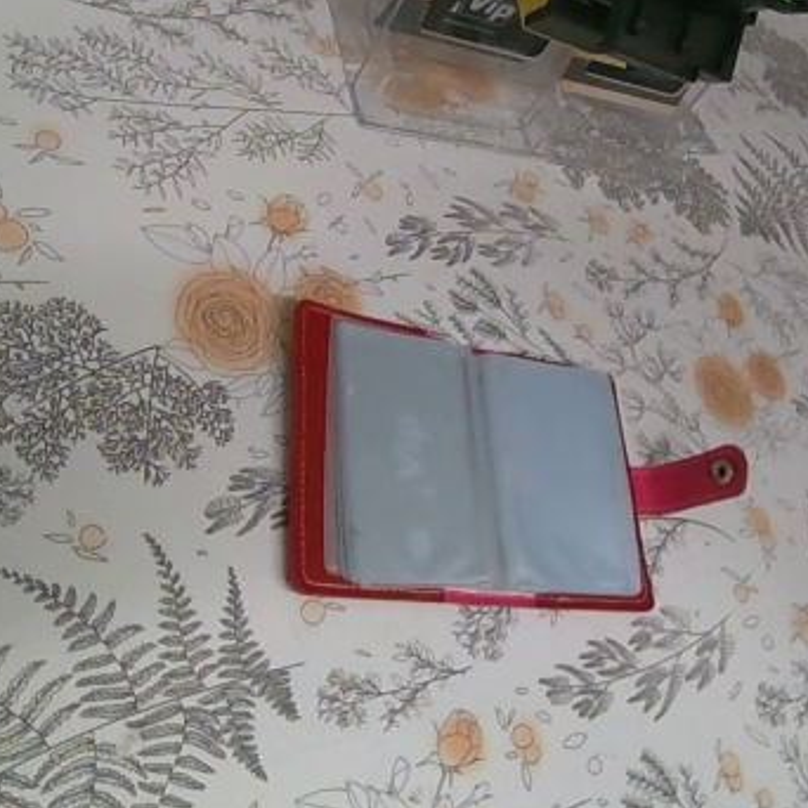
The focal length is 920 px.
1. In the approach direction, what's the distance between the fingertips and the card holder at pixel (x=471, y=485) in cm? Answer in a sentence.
Counting only the direction the gripper points, the card holder at pixel (x=471, y=485) is ahead of the jaw tips by 20.8 cm.
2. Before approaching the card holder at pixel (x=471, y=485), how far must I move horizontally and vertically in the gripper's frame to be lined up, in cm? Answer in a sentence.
The alignment correction needed for the card holder at pixel (x=471, y=485) in the gripper's own frame is 2.1 cm to the right and 13.0 cm down.
